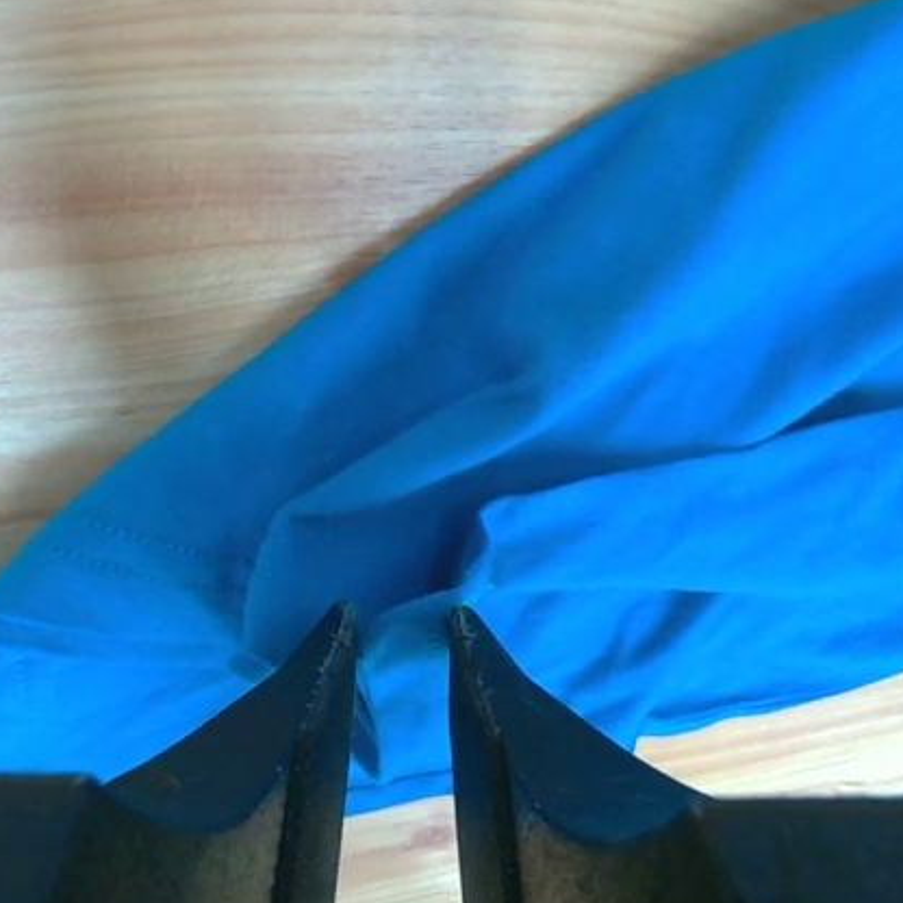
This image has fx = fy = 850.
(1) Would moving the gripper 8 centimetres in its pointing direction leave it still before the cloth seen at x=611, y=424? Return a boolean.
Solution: false
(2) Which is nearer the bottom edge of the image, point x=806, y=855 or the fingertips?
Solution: point x=806, y=855
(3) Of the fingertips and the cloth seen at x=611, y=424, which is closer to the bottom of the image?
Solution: the fingertips
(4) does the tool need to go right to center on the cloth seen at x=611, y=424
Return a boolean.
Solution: true
